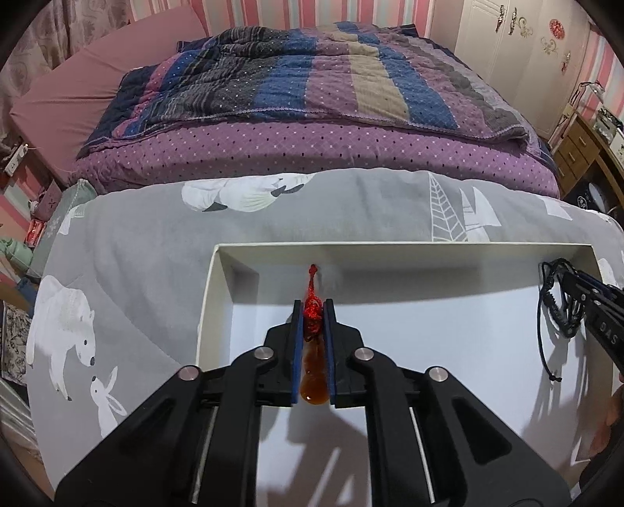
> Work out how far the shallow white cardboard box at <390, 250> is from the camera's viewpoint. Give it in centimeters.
11.7 centimeters
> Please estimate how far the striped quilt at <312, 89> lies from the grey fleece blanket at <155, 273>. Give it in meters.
0.752 meters
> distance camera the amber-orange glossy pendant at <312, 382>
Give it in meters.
0.103 meters
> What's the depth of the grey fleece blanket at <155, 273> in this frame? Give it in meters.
0.139 meters
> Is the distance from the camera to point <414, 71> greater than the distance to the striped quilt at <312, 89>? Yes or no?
yes
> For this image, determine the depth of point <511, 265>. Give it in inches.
5.0 inches
